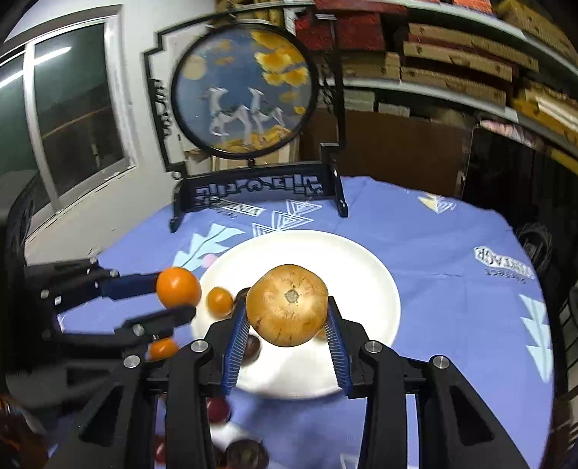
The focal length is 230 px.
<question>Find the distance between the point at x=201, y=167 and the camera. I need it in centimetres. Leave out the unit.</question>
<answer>153.0</answer>
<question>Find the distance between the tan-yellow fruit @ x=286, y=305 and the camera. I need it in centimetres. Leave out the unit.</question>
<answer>10.1</answer>
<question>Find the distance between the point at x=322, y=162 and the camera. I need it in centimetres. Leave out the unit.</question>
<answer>48.3</answer>
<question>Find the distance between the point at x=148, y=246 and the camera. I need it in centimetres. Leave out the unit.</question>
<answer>43.5</answer>
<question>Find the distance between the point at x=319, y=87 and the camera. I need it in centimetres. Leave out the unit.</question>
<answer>38.7</answer>
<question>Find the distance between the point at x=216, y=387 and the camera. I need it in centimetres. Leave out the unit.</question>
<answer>6.1</answer>
